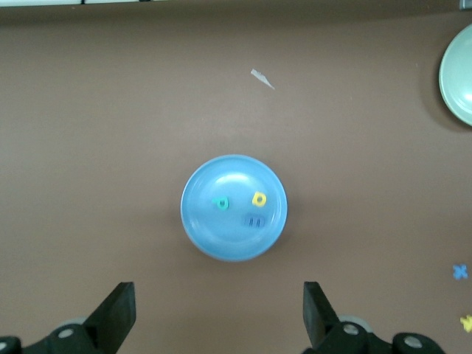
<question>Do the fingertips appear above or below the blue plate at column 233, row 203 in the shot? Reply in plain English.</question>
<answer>In the shot, the fingertips are below the blue plate at column 233, row 203.</answer>
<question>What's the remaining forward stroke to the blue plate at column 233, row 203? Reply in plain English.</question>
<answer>To be level with the blue plate at column 233, row 203, the gripper must still advance 38.4 cm.</answer>
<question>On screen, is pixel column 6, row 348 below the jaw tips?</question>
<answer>Yes.</answer>
